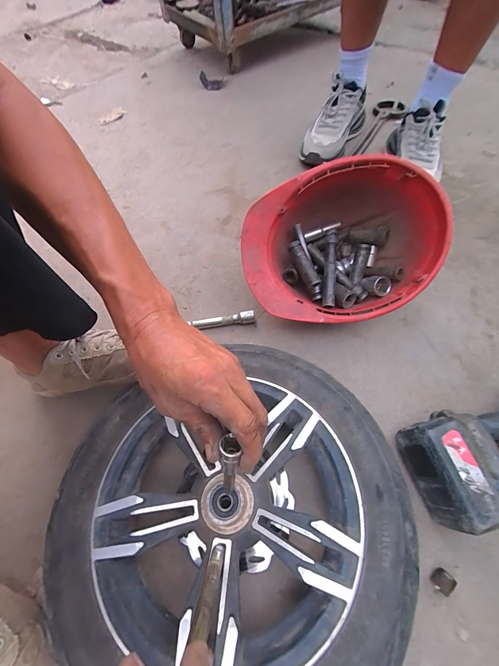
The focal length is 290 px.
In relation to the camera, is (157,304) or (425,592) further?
(425,592)

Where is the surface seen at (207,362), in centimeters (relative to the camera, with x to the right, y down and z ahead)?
(-3.3, 2.3, 22.3)

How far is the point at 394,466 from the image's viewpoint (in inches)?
12.04

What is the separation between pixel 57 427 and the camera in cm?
42.1

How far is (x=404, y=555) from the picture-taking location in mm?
265

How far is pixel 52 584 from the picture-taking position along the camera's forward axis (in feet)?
0.885

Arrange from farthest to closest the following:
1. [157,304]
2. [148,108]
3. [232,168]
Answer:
1. [148,108]
2. [232,168]
3. [157,304]

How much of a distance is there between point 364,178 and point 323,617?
20.27 inches

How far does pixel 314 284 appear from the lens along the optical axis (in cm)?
45.3

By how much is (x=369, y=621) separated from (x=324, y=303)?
14.01 inches

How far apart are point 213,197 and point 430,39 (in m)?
1.171

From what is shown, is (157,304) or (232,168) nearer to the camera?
(157,304)

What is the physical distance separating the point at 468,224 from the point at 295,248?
1.352 feet

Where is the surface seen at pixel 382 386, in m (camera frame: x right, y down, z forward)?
(0.200, 0.080, 0.434)

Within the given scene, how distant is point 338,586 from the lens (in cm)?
25.9

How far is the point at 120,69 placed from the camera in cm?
104.7

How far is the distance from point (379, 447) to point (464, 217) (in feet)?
1.839

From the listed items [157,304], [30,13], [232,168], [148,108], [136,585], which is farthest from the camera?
[30,13]

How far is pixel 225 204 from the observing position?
640 mm

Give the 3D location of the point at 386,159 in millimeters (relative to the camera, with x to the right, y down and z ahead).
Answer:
(180, -228, 378)

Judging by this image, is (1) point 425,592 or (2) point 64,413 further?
(2) point 64,413

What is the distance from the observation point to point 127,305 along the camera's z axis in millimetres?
241

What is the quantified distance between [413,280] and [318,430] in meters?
0.264
